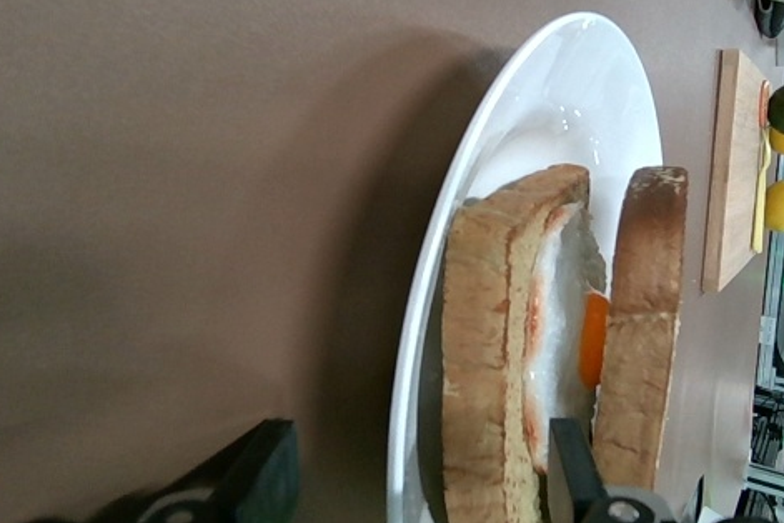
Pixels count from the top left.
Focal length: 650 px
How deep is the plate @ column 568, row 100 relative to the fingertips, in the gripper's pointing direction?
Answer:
roughly 8.2 centimetres
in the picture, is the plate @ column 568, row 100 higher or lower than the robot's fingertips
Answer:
higher
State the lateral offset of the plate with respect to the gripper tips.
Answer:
right by 5.0 centimetres
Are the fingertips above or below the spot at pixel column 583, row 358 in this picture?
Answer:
below
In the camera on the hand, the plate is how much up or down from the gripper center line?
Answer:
up by 9.3 centimetres
